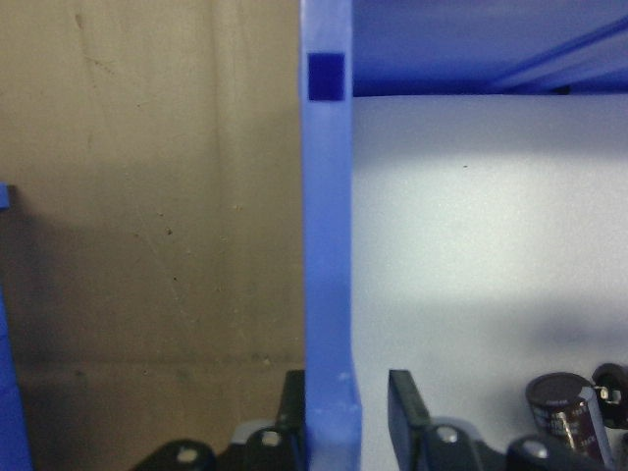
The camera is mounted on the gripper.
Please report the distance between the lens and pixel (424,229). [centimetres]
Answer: 22.2 centimetres
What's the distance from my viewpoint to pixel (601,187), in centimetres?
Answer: 21.6 centimetres
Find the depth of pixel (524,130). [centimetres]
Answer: 21.4 centimetres
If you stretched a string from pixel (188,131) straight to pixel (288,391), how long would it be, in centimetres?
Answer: 14.9 centimetres
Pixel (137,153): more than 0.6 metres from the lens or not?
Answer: No
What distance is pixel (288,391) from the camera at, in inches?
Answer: 5.6 inches
